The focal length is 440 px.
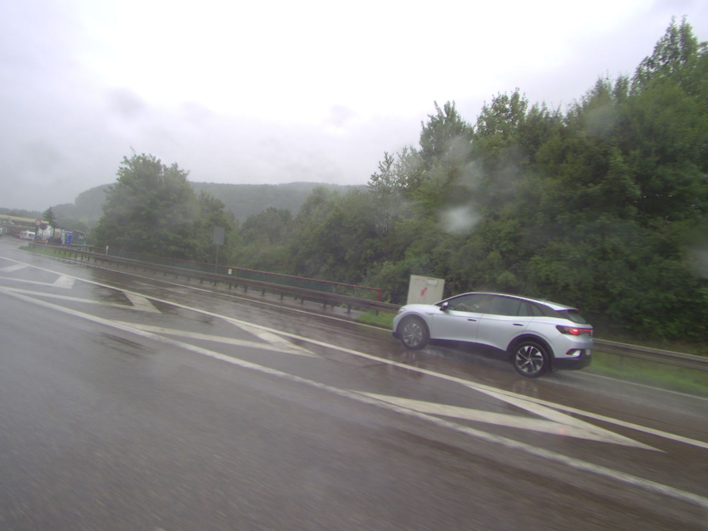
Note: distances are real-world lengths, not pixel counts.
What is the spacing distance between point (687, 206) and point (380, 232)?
45191 millimetres

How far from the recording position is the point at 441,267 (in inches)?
780

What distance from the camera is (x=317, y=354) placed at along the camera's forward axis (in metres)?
8.30

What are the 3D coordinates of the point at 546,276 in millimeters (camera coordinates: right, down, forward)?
(6972, 388, 15777)

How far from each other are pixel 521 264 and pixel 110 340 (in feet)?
54.6

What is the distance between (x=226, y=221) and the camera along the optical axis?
161 ft

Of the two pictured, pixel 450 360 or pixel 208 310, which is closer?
pixel 450 360

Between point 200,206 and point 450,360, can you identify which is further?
point 200,206

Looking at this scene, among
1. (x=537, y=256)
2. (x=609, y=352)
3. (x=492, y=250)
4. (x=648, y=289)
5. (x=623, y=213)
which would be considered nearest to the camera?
(x=609, y=352)

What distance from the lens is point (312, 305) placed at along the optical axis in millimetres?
19129

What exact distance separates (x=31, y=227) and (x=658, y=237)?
53792 mm

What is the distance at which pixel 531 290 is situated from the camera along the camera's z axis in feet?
53.8

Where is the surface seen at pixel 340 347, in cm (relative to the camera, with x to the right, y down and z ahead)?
(-29, 172, 947)

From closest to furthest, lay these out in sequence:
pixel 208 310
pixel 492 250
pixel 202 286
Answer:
pixel 208 310, pixel 492 250, pixel 202 286

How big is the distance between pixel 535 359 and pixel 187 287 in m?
18.1

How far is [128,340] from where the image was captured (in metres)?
7.40

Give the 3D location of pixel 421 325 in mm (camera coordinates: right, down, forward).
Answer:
(1609, 1390, 10408)

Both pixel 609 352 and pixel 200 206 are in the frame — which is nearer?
pixel 609 352

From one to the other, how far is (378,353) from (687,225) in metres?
11.5

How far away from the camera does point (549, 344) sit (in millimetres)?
8702

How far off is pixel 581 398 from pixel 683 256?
31.2 feet

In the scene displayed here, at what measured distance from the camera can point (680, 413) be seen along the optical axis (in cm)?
729

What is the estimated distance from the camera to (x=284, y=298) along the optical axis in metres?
21.0
